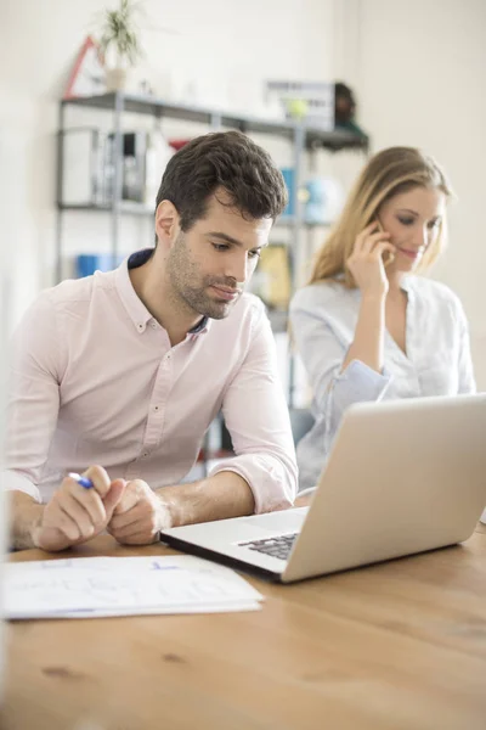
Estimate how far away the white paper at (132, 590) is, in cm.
148.8
